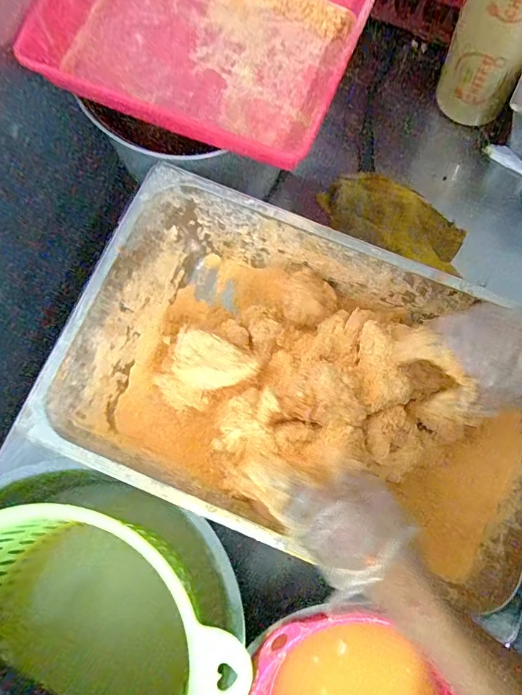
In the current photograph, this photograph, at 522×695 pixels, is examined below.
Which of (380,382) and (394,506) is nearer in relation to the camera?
(394,506)

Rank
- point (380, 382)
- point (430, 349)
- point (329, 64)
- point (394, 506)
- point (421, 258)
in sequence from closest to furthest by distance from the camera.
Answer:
point (394, 506), point (430, 349), point (380, 382), point (329, 64), point (421, 258)

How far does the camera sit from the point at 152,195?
0.513m

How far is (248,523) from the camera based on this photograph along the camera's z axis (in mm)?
405

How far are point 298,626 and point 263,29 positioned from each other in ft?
2.127

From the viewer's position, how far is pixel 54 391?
470 mm

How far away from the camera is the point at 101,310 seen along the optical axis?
505 millimetres

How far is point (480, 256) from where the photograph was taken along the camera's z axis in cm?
76.4

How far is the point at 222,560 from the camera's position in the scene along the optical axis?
1.370 feet

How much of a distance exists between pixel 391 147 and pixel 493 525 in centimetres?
58.6

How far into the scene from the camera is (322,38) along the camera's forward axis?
525 mm

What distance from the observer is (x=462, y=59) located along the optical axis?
0.573 meters

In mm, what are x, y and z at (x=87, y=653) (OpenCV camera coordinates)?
(-210, 378, 519)

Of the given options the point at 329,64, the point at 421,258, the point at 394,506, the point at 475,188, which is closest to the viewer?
the point at 394,506

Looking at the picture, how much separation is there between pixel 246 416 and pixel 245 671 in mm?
240

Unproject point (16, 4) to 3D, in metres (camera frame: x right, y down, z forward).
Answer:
(-0.249, -0.353, 0.538)

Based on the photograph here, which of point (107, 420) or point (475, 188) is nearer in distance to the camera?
point (107, 420)

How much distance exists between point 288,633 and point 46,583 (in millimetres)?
336

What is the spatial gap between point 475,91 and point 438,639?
2.211 ft

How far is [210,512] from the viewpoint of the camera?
413mm

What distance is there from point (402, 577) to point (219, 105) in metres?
0.508

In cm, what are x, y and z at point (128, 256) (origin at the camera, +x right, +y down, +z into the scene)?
(-14.1, -9.5, 51.3)

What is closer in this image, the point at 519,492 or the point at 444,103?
the point at 519,492
